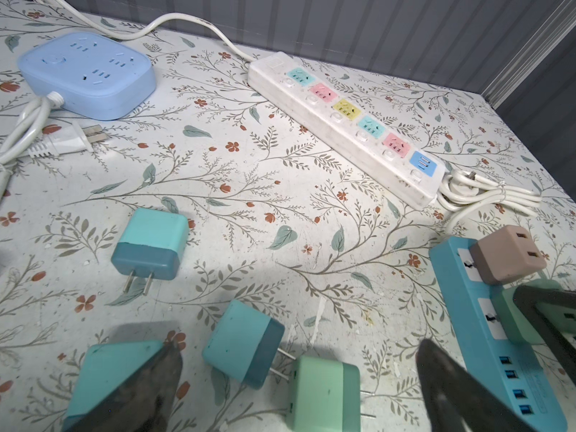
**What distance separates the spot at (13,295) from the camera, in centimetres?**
~17 cm

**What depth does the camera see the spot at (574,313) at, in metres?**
~0.18 m

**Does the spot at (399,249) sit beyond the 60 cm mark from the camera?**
no

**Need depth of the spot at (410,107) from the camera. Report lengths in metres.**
~0.46 m

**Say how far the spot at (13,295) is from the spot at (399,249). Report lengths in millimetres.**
~328 mm

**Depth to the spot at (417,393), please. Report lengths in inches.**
~8 in

